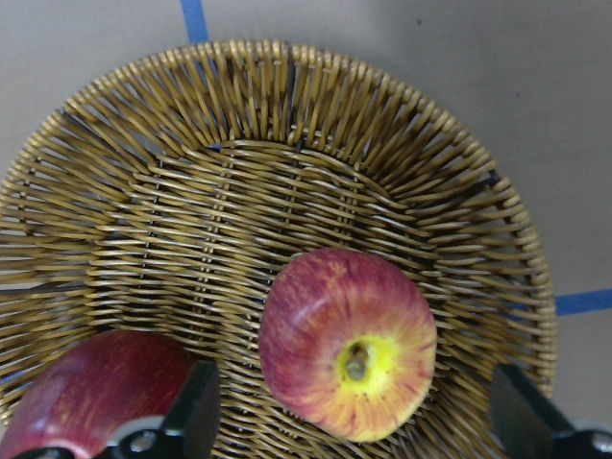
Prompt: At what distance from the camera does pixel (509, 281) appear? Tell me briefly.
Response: From where the picture was taken, pixel (509, 281) is about 0.19 m away.

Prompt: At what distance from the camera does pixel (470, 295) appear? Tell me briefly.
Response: From where the picture was taken, pixel (470, 295) is about 0.20 m away.

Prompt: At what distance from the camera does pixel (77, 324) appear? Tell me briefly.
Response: From where the picture was taken, pixel (77, 324) is about 0.22 m away.

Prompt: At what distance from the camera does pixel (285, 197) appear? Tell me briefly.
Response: From where the picture was taken, pixel (285, 197) is about 0.21 m away.

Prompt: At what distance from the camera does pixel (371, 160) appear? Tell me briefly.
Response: From where the picture was taken, pixel (371, 160) is about 0.20 m away.

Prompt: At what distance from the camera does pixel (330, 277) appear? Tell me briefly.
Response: From where the picture was taken, pixel (330, 277) is about 0.15 m away.

